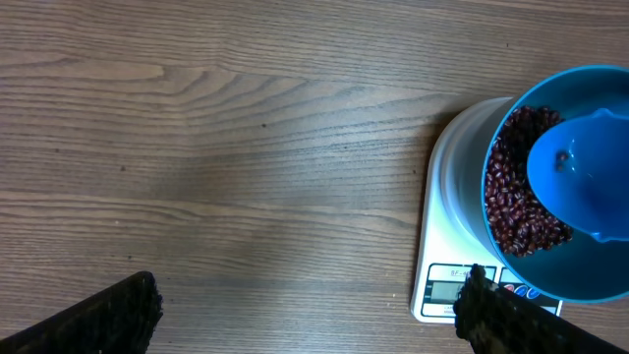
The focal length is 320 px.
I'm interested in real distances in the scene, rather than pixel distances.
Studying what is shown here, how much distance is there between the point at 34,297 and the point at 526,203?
43.9 centimetres

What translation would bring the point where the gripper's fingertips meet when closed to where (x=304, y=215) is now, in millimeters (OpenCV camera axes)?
(-10, 3, 212)

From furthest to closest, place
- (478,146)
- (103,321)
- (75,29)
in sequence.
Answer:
(75,29), (478,146), (103,321)

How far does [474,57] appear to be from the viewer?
1.040 feet

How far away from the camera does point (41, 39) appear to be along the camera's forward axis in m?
0.279

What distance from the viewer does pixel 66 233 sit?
287 millimetres

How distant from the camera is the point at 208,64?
0.293 metres

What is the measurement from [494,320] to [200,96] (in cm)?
28.4

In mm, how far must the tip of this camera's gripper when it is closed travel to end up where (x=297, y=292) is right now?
228

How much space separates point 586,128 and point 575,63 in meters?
0.174

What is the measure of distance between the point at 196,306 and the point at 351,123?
228 mm

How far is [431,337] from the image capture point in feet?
1.063

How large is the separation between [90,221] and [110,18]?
0.185m

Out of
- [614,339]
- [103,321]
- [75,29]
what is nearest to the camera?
[103,321]

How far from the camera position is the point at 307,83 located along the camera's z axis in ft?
0.992

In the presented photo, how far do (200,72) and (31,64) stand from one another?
145 mm

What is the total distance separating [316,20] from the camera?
0.989ft

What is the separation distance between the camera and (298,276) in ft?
1.012

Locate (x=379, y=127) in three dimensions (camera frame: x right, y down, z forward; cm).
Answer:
(6.3, -4.9, 31.1)

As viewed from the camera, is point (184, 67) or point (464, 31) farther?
point (464, 31)

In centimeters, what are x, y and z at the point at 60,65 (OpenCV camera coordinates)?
(-22.7, -10.0, 28.2)

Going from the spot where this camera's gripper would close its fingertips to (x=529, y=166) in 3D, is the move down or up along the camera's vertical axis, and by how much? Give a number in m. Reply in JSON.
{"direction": "up", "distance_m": 0.042}

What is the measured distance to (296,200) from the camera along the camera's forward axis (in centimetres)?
30.6

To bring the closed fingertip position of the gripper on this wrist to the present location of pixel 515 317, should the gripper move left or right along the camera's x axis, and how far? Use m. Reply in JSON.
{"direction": "right", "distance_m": 0.048}

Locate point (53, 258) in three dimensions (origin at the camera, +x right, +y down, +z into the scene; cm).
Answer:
(-23.7, 7.3, 28.7)

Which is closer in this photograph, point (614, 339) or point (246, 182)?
point (246, 182)

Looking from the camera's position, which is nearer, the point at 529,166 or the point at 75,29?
the point at 529,166
